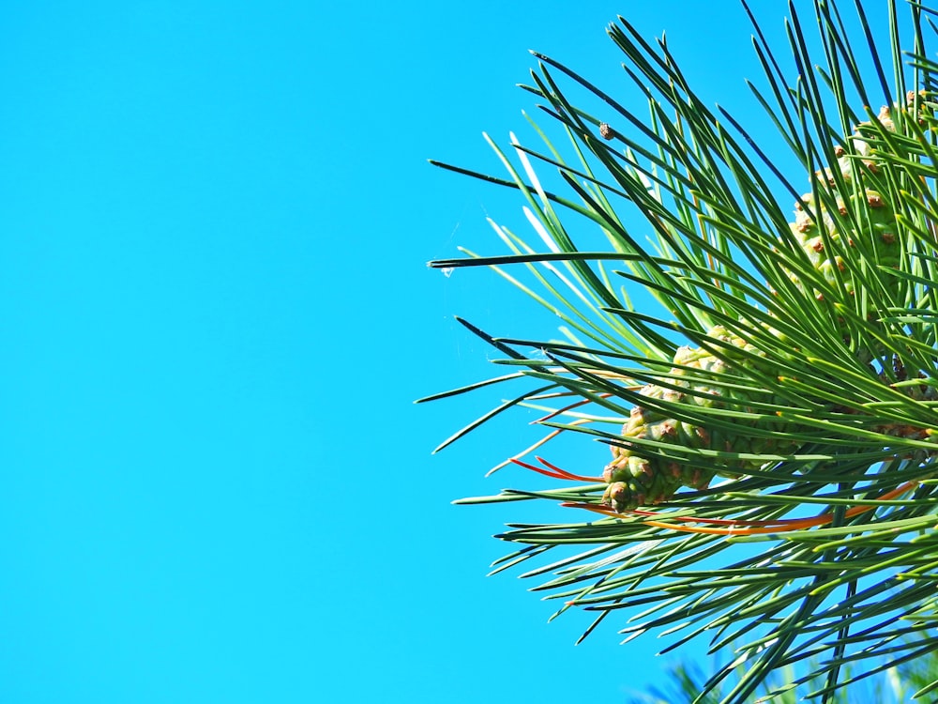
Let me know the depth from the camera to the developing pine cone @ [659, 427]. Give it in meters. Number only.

0.385

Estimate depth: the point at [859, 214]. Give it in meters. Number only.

0.375

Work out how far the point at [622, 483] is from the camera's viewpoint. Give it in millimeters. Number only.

384

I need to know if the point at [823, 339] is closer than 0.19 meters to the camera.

Nope

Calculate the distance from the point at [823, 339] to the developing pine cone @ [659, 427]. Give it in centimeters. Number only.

4.8

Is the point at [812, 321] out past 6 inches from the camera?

Yep

